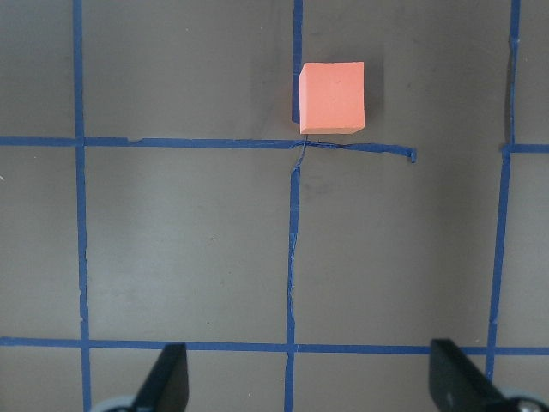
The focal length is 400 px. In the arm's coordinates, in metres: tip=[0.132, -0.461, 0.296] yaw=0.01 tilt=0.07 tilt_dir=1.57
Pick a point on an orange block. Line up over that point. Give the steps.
Orange block: at (330, 86)
Spot straight below the gripper: (289, 248)
Gap right in the picture ≈ 0.042 m
Gap up in the picture ≈ 0.165 m
Picture right, in the arm's axes = (cos(yaw), sin(yaw)) = (cos(0.01), sin(0.01)) = (1.000, 0.010)
Picture up, in the arm's axes = (-sin(yaw), cos(yaw)) = (-0.010, 1.000)
Move = gap right · picture right + gap up · picture up = 0.042 · (1.000, 0.010) + 0.165 · (-0.010, 1.000) = (0.040, 0.165) m
Goal = tip + move = (0.132, -0.461) + (0.040, 0.165) = (0.172, -0.296) m
Distance to move = √(0.040² + 0.165²) = 0.170 m
Already lined up (within 0.02 m)? 0.170 ≥ 0.02, so no
